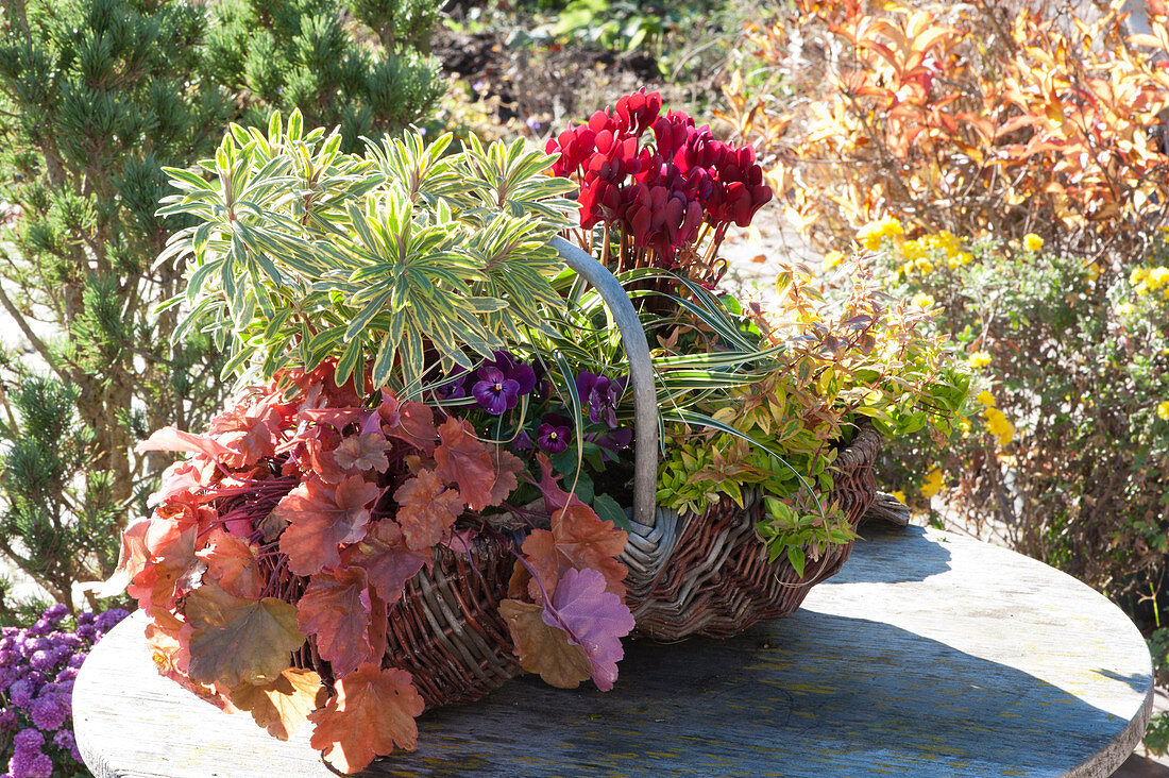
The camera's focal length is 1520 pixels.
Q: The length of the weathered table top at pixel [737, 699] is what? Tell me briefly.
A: 844 mm, roughly.
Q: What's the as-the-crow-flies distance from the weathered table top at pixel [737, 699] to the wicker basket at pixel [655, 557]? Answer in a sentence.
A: I'd say 160 mm.
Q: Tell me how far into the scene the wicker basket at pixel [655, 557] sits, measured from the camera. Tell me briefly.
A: Close to 1124 mm.
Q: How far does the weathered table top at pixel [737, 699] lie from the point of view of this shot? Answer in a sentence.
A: I'd say 1202 mm.
